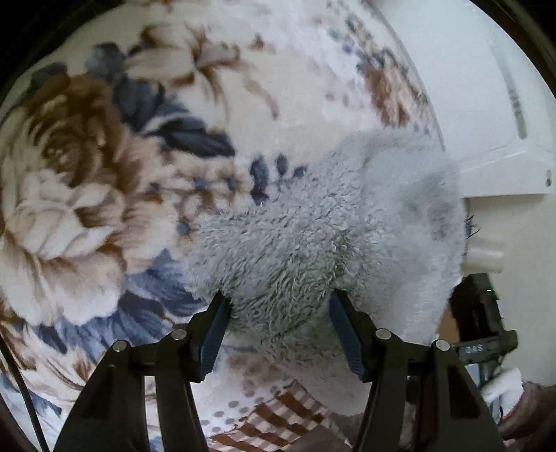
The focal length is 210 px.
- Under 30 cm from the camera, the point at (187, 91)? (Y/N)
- Y
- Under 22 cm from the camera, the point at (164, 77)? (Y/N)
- Y
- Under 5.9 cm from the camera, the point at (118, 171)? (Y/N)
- N
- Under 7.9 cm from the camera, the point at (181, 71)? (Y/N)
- N
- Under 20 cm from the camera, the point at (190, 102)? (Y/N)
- Y
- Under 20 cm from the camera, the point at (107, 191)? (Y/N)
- Y
